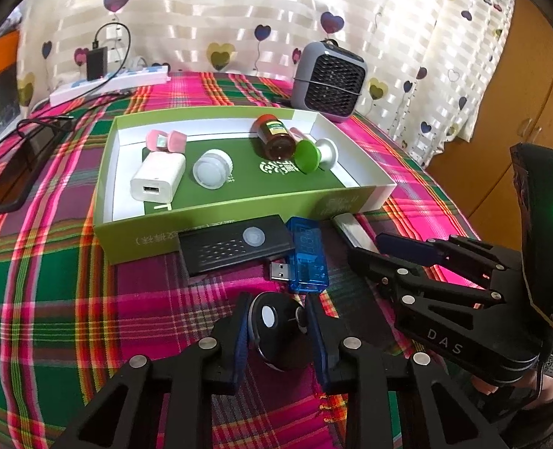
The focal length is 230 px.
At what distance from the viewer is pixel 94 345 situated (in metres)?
0.081

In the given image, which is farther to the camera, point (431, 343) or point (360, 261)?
point (360, 261)

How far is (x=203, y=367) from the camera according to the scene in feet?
0.210

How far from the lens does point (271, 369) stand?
0.336ft

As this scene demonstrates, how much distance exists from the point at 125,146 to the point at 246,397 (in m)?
0.234

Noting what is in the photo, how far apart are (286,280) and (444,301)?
8.9cm

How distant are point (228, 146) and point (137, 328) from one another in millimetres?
185

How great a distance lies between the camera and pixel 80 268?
0.342 ft

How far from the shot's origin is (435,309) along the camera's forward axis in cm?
8.6

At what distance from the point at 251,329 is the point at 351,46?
0.659 metres

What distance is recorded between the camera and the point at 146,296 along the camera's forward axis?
11.0 cm

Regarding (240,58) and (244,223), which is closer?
(244,223)

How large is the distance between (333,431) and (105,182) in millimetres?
205

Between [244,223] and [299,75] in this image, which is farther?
[299,75]

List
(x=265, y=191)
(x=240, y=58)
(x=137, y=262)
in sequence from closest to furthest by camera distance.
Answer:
1. (x=137, y=262)
2. (x=265, y=191)
3. (x=240, y=58)

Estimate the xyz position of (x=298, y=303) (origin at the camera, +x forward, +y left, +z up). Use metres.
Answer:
(0.113, -0.011, -0.040)

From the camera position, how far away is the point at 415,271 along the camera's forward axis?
120 millimetres

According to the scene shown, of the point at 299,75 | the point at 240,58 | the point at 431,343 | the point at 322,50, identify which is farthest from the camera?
the point at 240,58

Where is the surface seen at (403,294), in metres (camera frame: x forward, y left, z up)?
(0.104, -0.067, -0.036)

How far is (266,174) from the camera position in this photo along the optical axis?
207 millimetres

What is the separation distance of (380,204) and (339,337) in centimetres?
17.1

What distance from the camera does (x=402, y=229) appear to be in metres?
0.213

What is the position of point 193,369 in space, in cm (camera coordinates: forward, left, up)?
(6.0, 2.6, -4.5)
